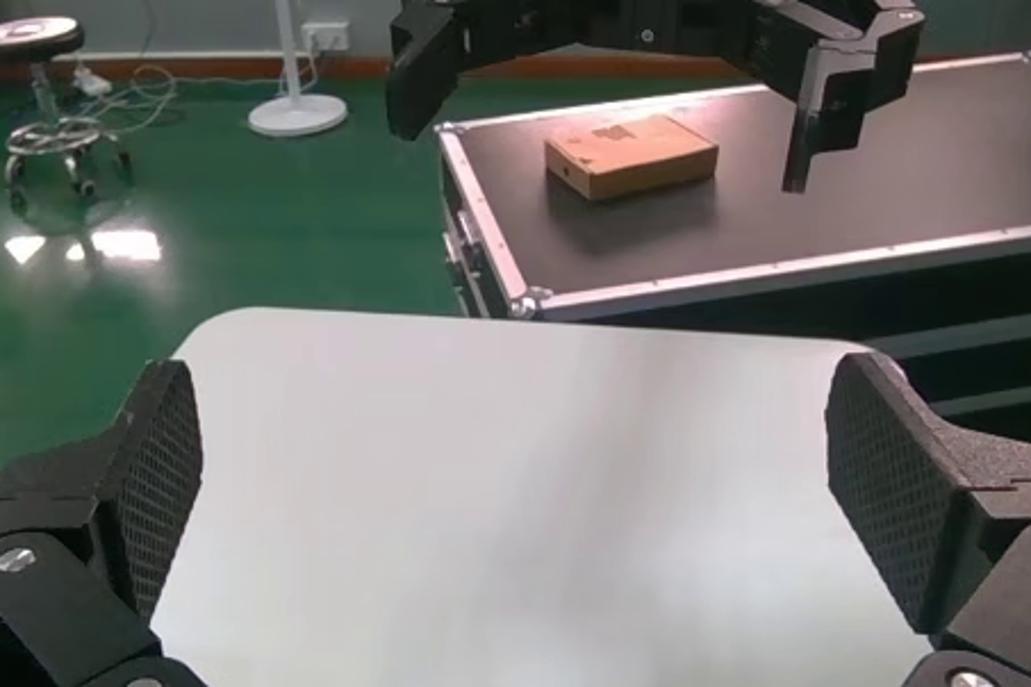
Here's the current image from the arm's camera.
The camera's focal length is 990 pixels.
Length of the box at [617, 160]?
0.27 metres

